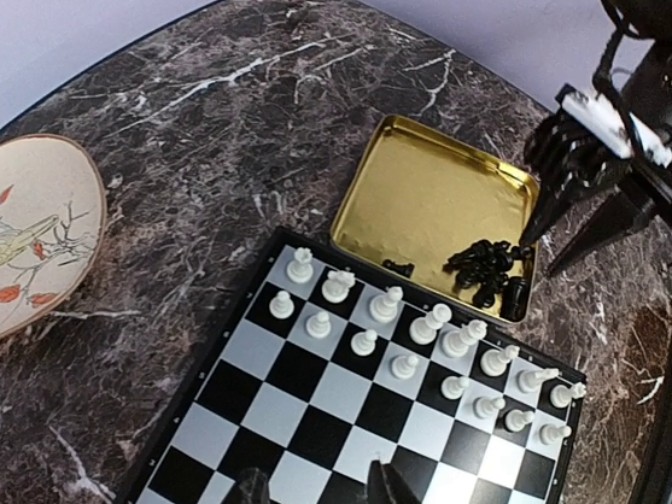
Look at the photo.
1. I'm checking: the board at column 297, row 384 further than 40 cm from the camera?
no
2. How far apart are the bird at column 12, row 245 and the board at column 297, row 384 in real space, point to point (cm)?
25.3 cm
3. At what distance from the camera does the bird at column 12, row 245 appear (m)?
0.263 m
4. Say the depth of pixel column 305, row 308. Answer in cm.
27.9 cm
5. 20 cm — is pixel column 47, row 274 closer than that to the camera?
no
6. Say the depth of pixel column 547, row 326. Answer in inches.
12.8 in
